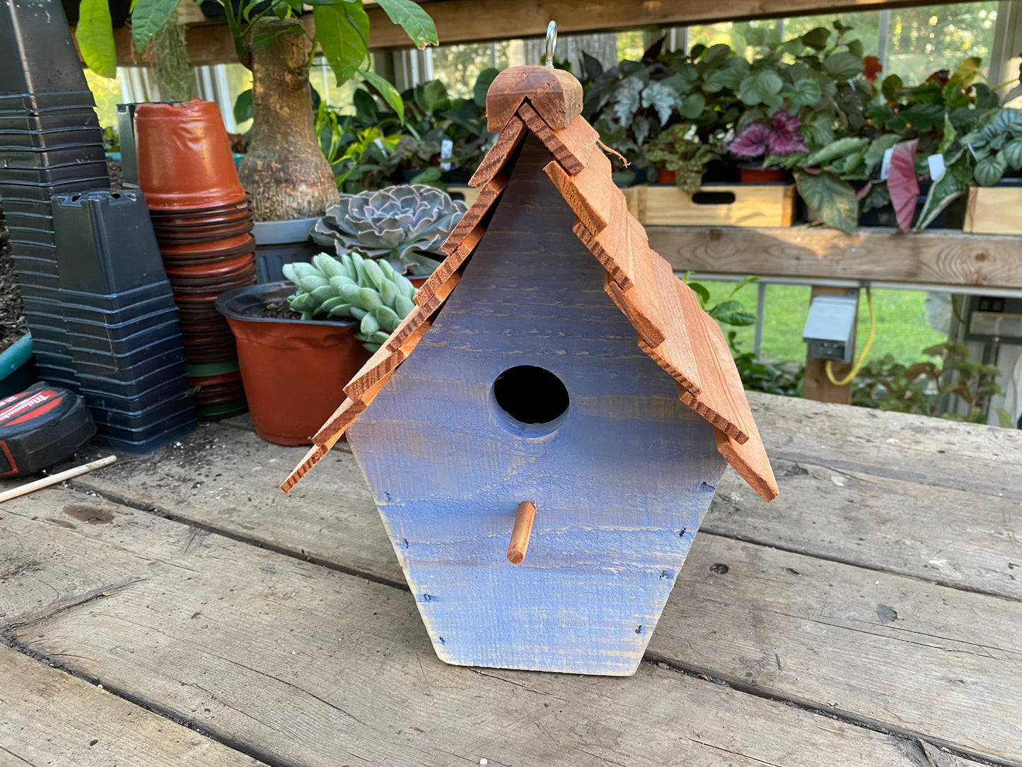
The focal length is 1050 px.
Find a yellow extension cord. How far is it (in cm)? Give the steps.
Position in the image: (861, 354)
Edge pixels: (838, 385), (872, 293)
Size in the image = sqrt((872 - 838)^2 + (385 - 293)^2) = 98 px
True size ≈ 14.3 cm
Depth = focal length * true size / size in the image = 1050 * 14.3 / 98 = 153.2 cm
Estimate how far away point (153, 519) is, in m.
0.880
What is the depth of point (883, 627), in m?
0.754
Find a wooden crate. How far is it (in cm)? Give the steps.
Position in the image: (711, 206)
Edge pixels: (629, 204), (793, 204)
Size in the image = 793 - 629 = 164 px
True size ≈ 23.4 cm
Depth = focal length * true size / size in the image = 1050 * 23.4 / 164 = 149.8 cm
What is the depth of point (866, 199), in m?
1.409
